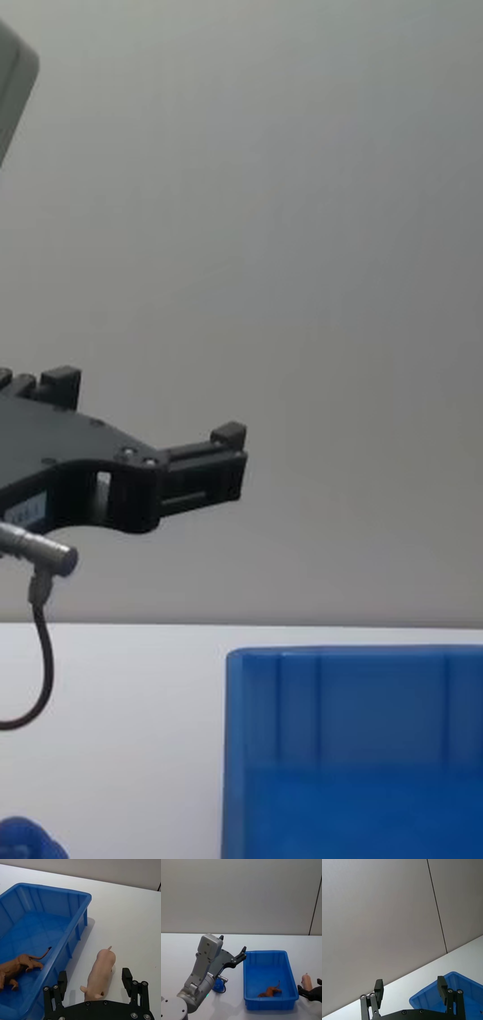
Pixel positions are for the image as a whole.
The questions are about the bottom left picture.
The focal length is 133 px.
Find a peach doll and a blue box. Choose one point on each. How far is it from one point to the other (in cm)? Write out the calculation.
Peach doll: at (100, 973), depth ≈ 18.1 cm
Blue box: at (83, 905), depth ≈ 24.1 cm
Gap in the image plane ≈ 11.1 cm
Depth gap = 24.1 − 18.1 = 6.0 cm
Total distance = √(gap in the image plane² + depth gap²) = √(11.1² + 6.0²) = 12.6 cm
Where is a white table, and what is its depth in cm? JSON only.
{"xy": [151, 926], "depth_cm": 30.8}
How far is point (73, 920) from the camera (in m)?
0.214
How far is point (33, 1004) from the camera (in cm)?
13.1
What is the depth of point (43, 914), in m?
0.326
